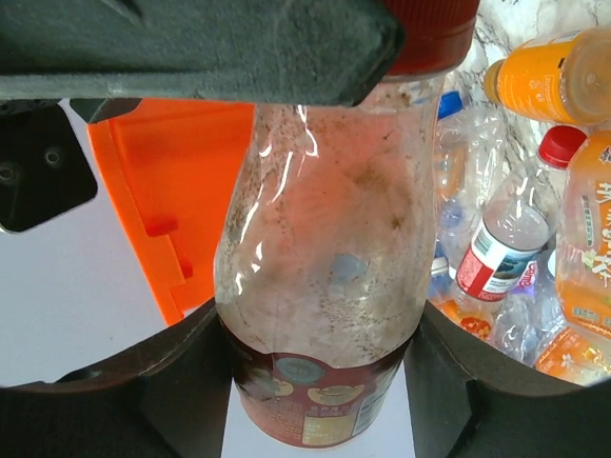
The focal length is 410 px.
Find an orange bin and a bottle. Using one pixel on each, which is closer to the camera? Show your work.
Orange bin: pixel (170, 157), depth ≈ 39.2 cm
Bottle: pixel (574, 78), depth ≈ 27.1 cm
Comparison: 27.1 < 39.2
Closer: bottle
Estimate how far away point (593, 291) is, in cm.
28.8
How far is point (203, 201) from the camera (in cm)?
43.5
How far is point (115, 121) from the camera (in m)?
0.37
